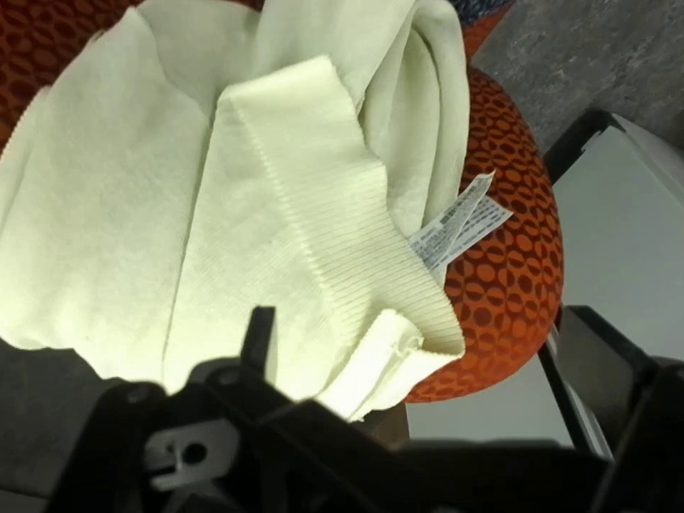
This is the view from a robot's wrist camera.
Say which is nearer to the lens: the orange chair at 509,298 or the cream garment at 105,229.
the cream garment
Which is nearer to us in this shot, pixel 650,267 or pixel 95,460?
pixel 95,460
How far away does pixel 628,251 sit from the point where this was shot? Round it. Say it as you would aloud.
forty inches
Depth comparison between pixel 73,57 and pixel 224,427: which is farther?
pixel 73,57
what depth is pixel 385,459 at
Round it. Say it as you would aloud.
three inches
